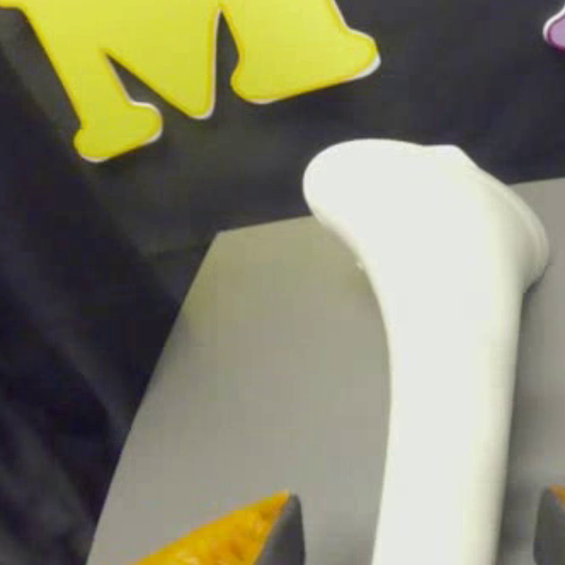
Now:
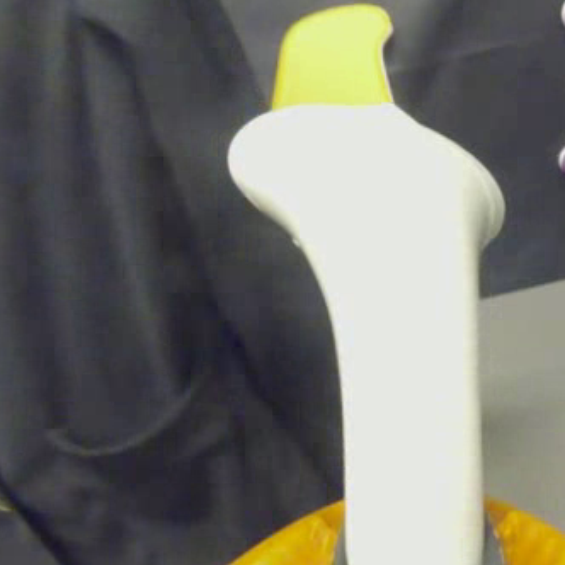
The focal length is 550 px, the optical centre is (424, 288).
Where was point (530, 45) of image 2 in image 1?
out of view
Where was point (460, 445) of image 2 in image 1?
moved
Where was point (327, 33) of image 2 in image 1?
out of view
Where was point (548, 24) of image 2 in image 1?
out of view
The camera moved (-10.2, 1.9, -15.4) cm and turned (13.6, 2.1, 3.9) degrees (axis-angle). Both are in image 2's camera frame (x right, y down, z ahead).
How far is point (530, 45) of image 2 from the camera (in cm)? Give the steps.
In image 1: out of view, so can't triangulate
Depth by eye ~ 66.4 cm
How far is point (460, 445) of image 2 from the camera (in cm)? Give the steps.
In image 1: it moved, so can't triangulate
Depth by eye ~ 12.3 cm
